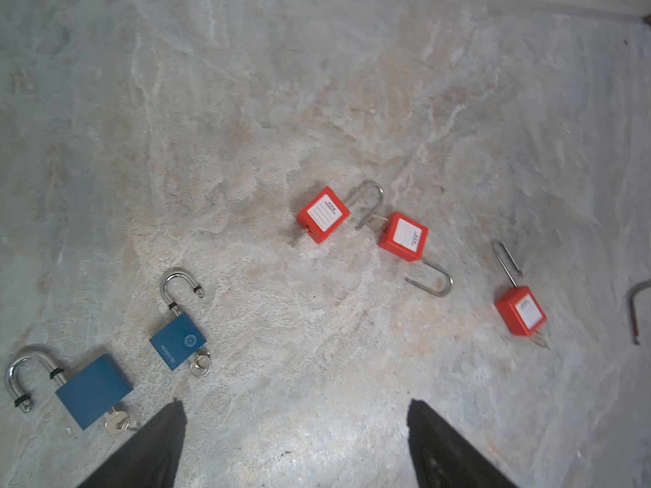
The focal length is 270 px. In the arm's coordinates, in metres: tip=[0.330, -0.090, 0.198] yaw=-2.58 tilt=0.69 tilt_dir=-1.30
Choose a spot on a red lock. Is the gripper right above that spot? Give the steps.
Red lock: at (326, 212)
Spot straight below the gripper: (249, 351)
Gap right in the picture ≈ 0.076 m
Gap up in the picture ≈ 0.134 m
Picture right, in the arm's axes = (cos(yaw), sin(yaw)) = (cos(-2.58), sin(-2.58)) = (-0.846, -0.533)
Picture up, in the arm's axes = (-sin(yaw), cos(yaw)) = (0.533, -0.846)
Move = gap right × picture right + gap up × picture up = 0.076 × (-0.846, -0.533) + 0.134 × (0.533, -0.846) = (0.007, -0.154) m
New position = tip + move = (0.330, -0.090) + (0.007, -0.154) = (0.337, -0.244) m
Distance to move = √(0.007² + (-0.154)²) = 0.154 m
Lined up (within 0.02 m)? 0.154 ≥ 0.02, so no
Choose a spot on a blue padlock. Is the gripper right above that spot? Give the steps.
Blue padlock: at (180, 341)
Spot straight below the gripper: (249, 351)
Gap right in the picture ≈ -0.063 m
Gap up in the picture ≈ 0.012 m
Picture right, in the arm's axes = (cos(yaw), sin(yaw)) = (cos(-2.58), sin(-2.58)) = (-0.846, -0.533)
Picture up, in the arm's axes = (-sin(yaw), cos(yaw)) = (0.533, -0.846)
Move = gap right × picture right + gap up × picture up = -0.063 × (-0.846, -0.533) + 0.012 × (0.533, -0.846) = (0.060, 0.023) m
New position = tip + move = (0.330, -0.090) + (0.060, 0.023) = (0.390, -0.067) m
Distance to move = √(0.060² + 0.023²) = 0.064 m
Lined up (within 0.02 m)? 0.064 ≥ 0.02, so no
